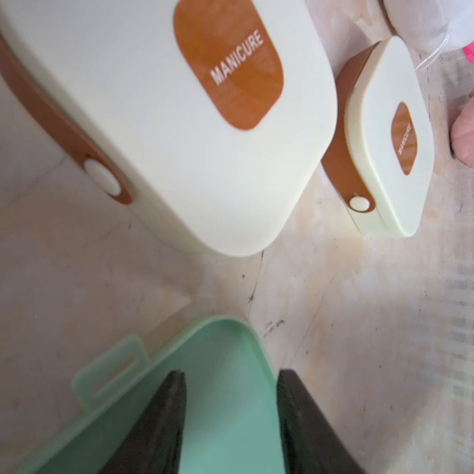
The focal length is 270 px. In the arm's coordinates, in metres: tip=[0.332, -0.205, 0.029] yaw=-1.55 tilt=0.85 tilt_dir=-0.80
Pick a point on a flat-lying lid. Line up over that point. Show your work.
Flat-lying lid: at (215, 360)
Going straight down, the gripper lands at: (208, 372)
Error right in the image ~ 0.004 m
Error up in the image ~ 0.003 m
Image right, in the arm's axes = (cos(yaw), sin(yaw)) = (cos(-1.55), sin(-1.55)) = (0.021, -1.000)
Image up, in the arm's axes = (-sin(yaw), cos(yaw)) = (1.000, 0.021)
Move = error right * image right + error up * image up = 0.004 * (0.021, -1.000) + 0.003 * (1.000, 0.021) = (0.003, -0.004) m
New position = tip + move = (0.332, -0.205) + (0.003, -0.004) = (0.335, -0.209) m
Distance to move = sqrt(0.003**2 + (-0.004)**2) = 0.005 m
Lined up before moving (within 0.02 m)? 0.005 < 0.02, so yes
